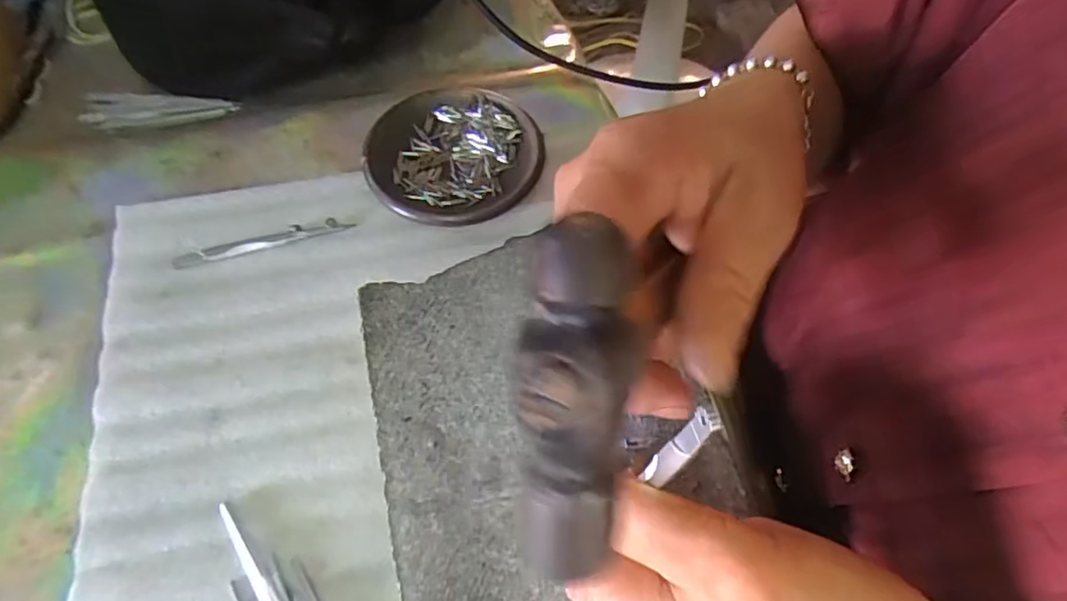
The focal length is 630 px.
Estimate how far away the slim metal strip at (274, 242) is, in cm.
38.3
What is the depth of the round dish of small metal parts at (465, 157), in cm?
41.0
